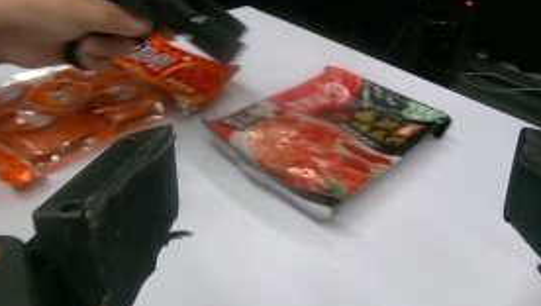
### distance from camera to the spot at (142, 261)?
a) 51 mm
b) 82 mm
b

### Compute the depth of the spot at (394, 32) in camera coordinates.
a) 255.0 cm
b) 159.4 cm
b

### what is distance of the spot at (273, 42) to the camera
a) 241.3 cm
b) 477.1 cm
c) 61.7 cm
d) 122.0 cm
c

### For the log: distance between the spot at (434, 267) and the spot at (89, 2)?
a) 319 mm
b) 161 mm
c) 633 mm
a

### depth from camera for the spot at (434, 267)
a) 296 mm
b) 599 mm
a

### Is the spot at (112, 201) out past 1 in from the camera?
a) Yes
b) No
a

